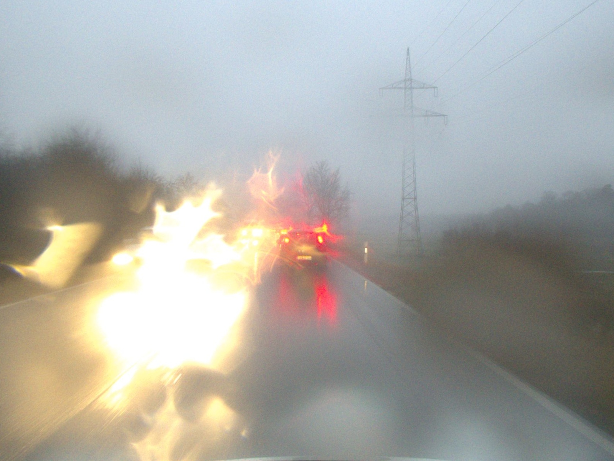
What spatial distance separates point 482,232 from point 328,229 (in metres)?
5.01

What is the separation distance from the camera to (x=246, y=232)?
7730 centimetres

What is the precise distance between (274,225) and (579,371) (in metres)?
38.2

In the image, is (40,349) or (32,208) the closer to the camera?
(40,349)

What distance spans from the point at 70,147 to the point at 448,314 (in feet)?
81.2

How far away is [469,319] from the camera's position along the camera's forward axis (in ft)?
34.1

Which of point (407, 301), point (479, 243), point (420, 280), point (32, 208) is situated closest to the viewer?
point (407, 301)

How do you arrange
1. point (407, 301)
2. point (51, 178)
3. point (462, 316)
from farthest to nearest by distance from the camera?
point (51, 178)
point (407, 301)
point (462, 316)

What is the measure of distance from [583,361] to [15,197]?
21324mm

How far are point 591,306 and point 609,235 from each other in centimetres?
154

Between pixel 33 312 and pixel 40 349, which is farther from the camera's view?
pixel 33 312

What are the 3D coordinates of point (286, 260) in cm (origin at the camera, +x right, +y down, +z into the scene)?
(-69, 93, 2046)

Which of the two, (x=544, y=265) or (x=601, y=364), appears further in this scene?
(x=544, y=265)

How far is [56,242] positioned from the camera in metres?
26.3

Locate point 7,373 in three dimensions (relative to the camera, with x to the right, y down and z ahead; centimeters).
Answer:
(-313, 143, 651)

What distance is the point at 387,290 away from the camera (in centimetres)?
1554

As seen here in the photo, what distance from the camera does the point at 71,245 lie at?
28201 mm

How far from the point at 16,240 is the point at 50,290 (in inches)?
354

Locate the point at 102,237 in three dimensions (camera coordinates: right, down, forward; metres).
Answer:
(-11.70, 0.40, 35.56)

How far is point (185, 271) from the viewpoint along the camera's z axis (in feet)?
55.1

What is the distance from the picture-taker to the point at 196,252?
17.2 metres

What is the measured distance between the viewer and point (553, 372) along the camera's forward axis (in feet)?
22.6

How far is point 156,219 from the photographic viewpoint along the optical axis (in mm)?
16661
